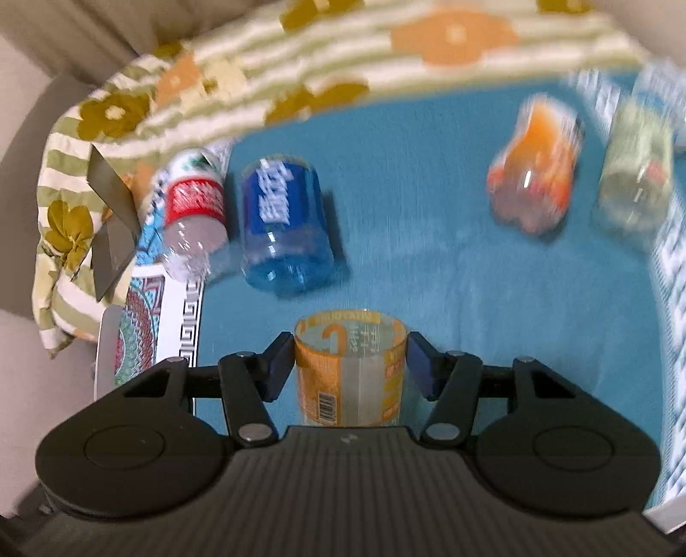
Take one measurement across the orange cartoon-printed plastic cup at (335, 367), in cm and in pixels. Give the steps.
Physical size ≈ 4.5 cm
Edge pixels: (297, 367), (404, 367)
Size in the image = 404 - 297 = 107 px
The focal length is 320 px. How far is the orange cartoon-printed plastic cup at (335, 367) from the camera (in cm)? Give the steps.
Depth = focal length × physical size / size in the image = 320 × 4.5 / 107 = 13.5 cm
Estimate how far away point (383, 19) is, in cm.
62.7
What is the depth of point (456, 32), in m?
0.55
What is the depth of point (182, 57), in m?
0.92
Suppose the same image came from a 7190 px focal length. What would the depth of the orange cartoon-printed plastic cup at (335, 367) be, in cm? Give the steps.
Depth = focal length × physical size / size in the image = 7190 × 4.5 / 107 = 302.4 cm
